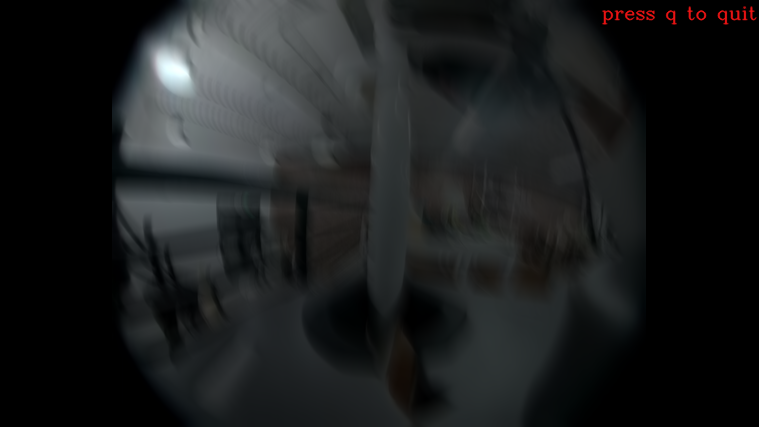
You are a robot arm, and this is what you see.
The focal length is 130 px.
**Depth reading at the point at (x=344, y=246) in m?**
3.98 meters

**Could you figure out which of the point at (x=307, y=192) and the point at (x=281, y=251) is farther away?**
the point at (x=281, y=251)

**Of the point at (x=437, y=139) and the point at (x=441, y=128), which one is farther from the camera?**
the point at (x=437, y=139)

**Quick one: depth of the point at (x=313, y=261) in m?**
4.31 meters

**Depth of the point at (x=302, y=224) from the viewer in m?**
0.67 meters

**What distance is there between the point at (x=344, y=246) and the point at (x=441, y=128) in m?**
4.47 meters

